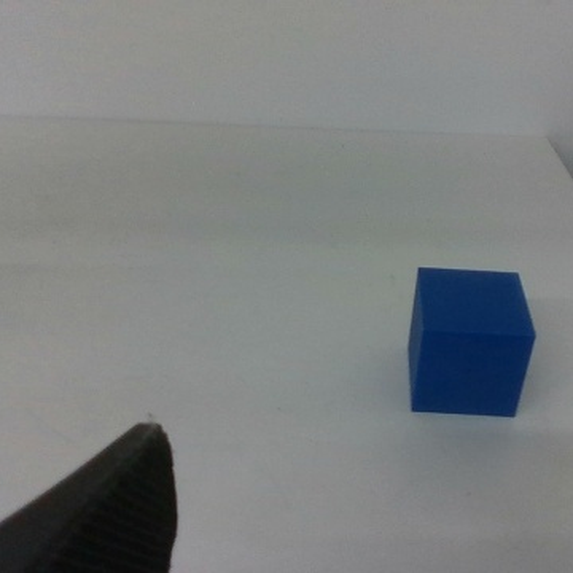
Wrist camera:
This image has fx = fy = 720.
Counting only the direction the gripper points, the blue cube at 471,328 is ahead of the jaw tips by 18.2 cm.
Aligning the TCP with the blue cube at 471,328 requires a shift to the right.
